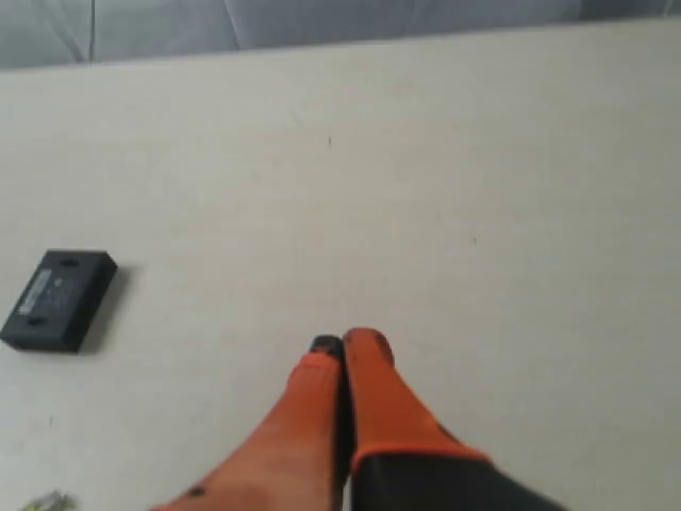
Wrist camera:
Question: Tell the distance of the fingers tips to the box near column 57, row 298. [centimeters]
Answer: 35.5

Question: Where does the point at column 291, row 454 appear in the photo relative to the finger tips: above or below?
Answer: below

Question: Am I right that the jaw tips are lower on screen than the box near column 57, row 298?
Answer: yes

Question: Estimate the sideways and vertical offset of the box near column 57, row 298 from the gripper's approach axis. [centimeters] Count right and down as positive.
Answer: -21.2, 11.3

